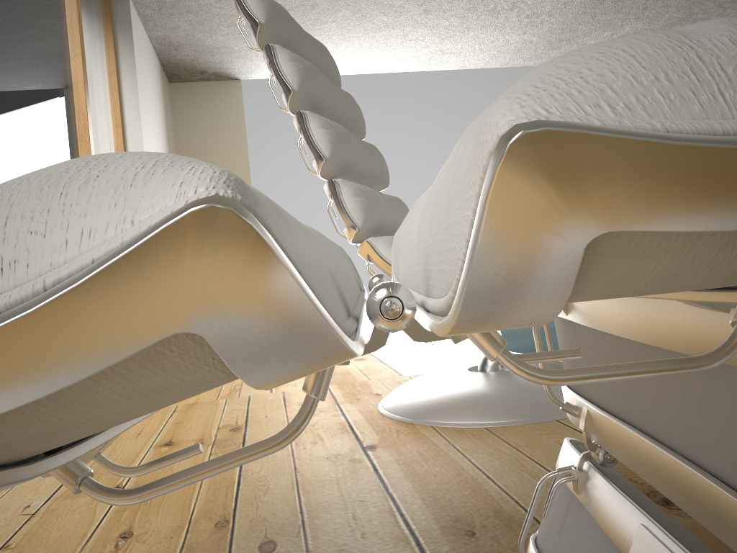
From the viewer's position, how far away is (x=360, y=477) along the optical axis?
1.02 m

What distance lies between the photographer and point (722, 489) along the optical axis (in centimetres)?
32

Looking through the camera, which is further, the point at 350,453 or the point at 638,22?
the point at 638,22

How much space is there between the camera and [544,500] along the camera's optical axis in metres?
0.85

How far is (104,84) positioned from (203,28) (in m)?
1.42

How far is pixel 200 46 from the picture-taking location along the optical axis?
18.8 feet

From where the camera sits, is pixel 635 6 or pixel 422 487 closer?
pixel 422 487

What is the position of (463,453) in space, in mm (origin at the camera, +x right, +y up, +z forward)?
(160, -333, 1082)

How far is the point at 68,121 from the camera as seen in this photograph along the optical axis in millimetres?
3231

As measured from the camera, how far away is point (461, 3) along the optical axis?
534 centimetres

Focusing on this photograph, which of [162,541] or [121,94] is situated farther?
[121,94]

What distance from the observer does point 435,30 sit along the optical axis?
5922 mm

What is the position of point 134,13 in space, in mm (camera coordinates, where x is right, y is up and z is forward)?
(-1754, 1832, 4792)

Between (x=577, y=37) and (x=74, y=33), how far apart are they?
490 centimetres

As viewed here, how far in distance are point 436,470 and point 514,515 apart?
0.22m

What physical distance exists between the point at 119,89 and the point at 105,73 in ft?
1.04

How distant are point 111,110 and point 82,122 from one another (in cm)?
86

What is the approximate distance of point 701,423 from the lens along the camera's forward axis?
35 cm

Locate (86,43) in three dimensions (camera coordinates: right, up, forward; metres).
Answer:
(-1.68, 1.27, 3.78)

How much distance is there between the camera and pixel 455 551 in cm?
72

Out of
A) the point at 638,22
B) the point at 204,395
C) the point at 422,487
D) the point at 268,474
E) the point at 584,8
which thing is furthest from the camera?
the point at 638,22

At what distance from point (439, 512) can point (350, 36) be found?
218 inches

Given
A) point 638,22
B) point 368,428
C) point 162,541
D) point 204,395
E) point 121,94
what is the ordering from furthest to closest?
1. point 638,22
2. point 121,94
3. point 204,395
4. point 368,428
5. point 162,541
